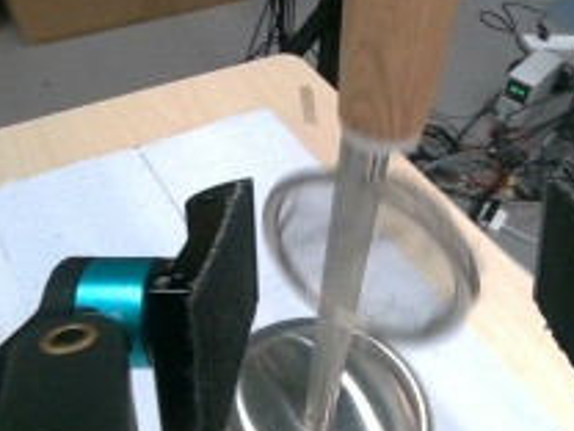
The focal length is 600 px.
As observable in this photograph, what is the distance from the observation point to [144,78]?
5.687ft

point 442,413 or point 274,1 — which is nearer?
point 442,413

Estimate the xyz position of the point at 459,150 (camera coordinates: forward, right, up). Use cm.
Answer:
(158.4, 46.7, 17.5)

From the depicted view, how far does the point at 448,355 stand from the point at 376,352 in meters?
0.053

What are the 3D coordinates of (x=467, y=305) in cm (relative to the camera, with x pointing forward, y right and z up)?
(44.1, 13.6, -6.7)

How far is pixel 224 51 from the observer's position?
1860 millimetres

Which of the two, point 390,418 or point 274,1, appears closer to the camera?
point 390,418

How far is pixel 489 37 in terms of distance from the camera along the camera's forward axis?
202.1cm

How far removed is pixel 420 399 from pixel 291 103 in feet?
1.139

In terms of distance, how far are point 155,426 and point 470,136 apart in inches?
56.44

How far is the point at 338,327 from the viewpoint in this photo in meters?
0.297

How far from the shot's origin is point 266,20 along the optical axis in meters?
2.023

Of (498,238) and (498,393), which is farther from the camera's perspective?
(498,238)

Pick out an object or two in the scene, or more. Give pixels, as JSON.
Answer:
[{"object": "wooden-handled round wire strainer", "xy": [382, 238]}]

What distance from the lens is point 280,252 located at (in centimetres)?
46.6

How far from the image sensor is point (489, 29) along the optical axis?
206.0 centimetres

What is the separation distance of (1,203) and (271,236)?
21.6 centimetres

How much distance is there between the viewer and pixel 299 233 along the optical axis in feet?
1.576
